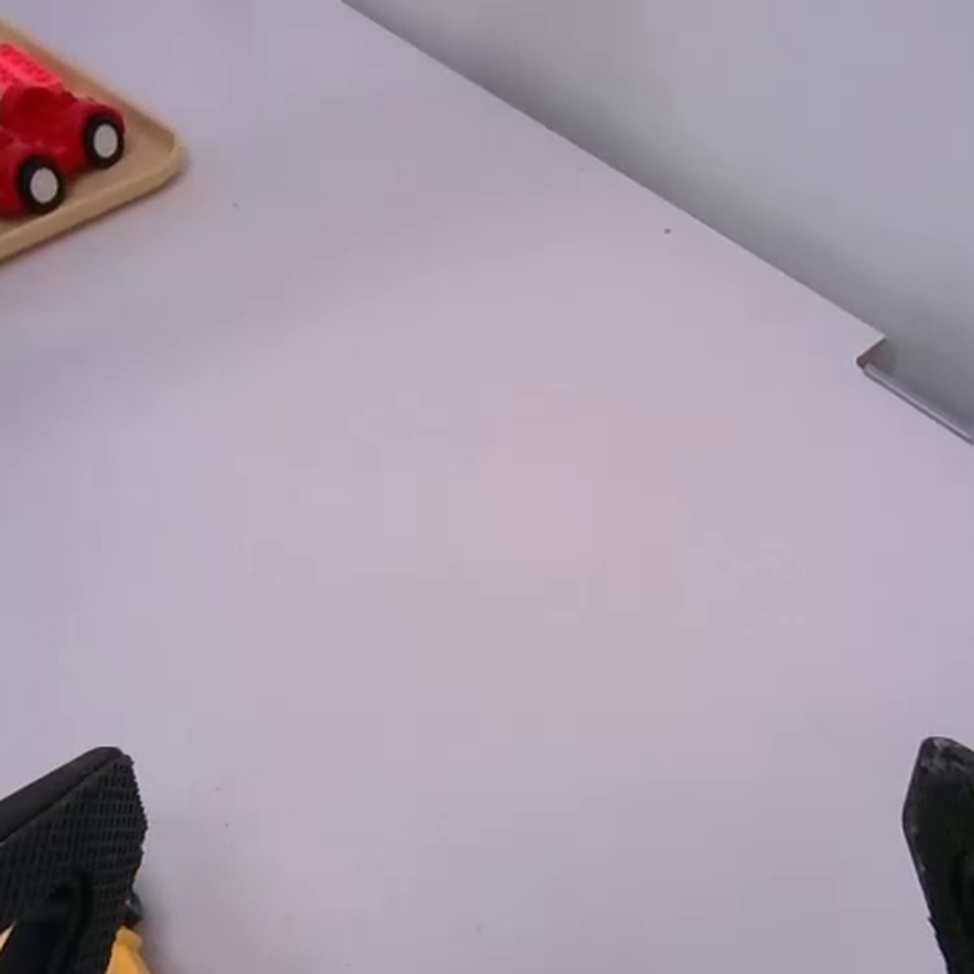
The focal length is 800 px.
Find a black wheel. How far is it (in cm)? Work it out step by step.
Pixel: (104, 132)
Edges: (102, 112), (102, 167)
Size in the image = 167 - 112 = 55 px
True size ~ 2.9 cm
Depth = focal length * true size / size in the image = 800 * 2.9 / 55 = 42.2 cm
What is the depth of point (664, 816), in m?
0.245
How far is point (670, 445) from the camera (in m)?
0.336
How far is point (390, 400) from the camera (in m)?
0.347
